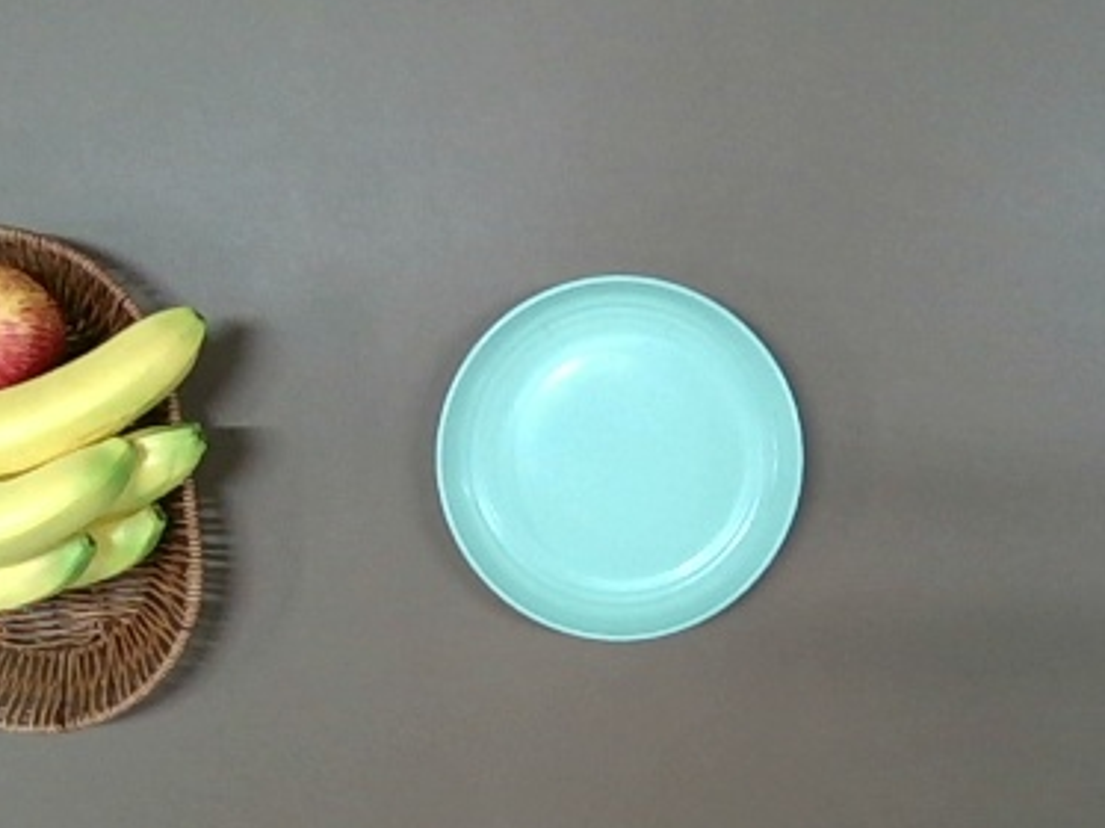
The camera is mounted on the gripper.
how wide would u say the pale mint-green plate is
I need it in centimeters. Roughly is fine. 20 cm
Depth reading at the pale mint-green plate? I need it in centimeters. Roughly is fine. 64 cm
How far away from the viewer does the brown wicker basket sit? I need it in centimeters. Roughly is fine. 66 cm
